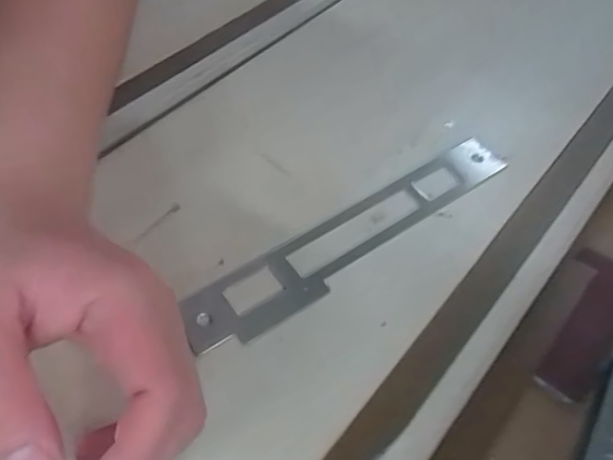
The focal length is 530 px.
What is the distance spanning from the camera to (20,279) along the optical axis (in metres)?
0.19

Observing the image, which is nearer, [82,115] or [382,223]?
[82,115]

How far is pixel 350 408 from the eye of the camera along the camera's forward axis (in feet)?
0.79

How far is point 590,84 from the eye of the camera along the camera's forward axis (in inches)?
15.74

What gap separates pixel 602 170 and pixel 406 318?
0.18 metres

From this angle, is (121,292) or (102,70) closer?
(121,292)

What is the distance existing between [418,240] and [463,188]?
53mm

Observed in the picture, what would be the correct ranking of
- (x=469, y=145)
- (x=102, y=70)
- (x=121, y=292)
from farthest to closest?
(x=469, y=145) > (x=102, y=70) > (x=121, y=292)

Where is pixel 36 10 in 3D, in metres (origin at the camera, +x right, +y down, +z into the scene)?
(-0.147, -0.119, 0.290)

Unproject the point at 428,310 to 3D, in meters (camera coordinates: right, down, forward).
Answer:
(0.062, 0.041, 0.271)

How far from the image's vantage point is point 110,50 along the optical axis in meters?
0.30

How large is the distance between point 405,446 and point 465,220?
135 mm

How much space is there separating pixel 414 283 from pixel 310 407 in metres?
0.09

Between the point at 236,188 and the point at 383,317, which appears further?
the point at 236,188

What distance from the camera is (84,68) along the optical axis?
11.14 inches

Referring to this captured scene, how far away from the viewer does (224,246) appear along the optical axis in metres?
0.29

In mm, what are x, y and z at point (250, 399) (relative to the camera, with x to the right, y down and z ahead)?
(-25, 77, 243)

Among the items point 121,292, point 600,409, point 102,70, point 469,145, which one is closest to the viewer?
point 121,292

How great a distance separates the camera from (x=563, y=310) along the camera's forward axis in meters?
0.31

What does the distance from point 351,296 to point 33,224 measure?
0.491 feet

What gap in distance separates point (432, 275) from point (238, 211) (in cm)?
11.4

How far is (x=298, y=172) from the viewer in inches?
12.95

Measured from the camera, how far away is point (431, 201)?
1.045 ft
